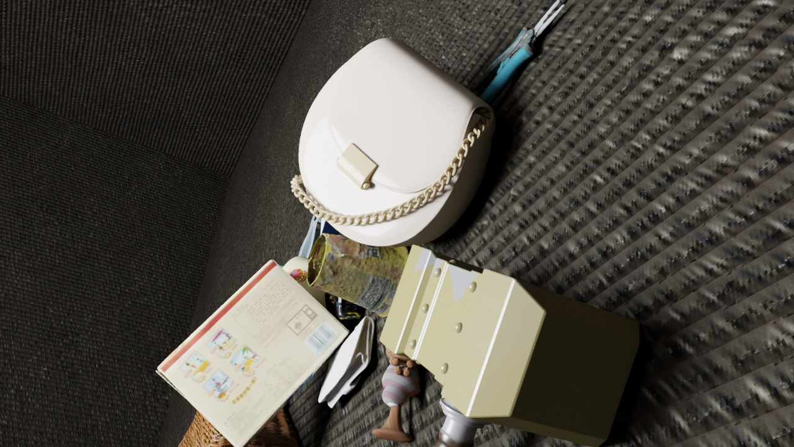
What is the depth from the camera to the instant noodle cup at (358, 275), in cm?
71.8
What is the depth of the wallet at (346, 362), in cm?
75.1
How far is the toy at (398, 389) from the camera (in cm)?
58.8
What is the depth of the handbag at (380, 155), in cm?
64.6
